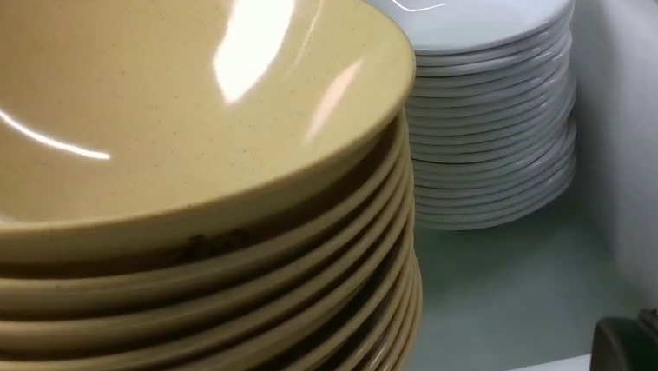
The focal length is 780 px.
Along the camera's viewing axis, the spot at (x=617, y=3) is 41.8cm out.
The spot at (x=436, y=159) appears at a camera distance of 43.6cm.
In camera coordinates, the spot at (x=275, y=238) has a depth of 23.0cm.
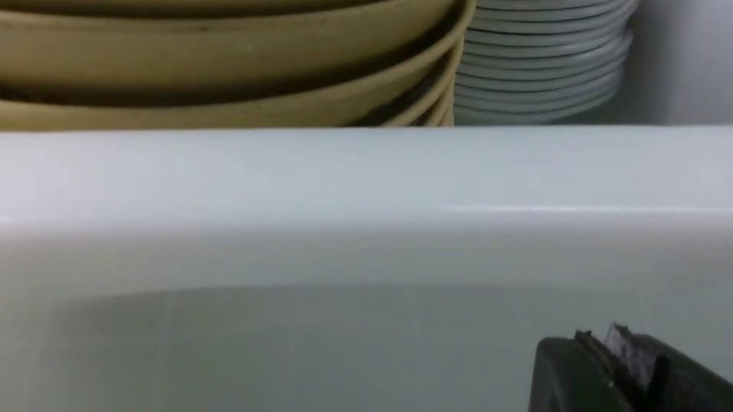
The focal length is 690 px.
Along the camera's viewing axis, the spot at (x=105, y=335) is 15.6cm out.
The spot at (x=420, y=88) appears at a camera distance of 19.9cm.
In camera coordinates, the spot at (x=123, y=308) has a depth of 14.5cm.
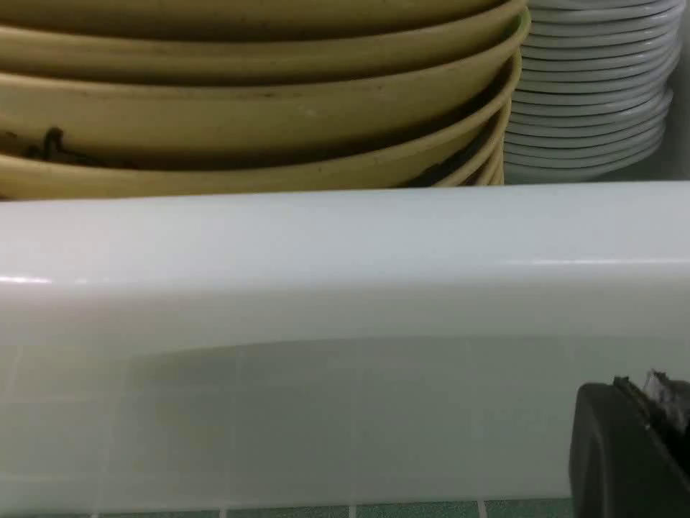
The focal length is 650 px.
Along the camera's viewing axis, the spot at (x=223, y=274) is 12.9cm out.
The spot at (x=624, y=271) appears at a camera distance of 12.3cm.
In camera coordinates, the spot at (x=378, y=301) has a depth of 12.8cm.
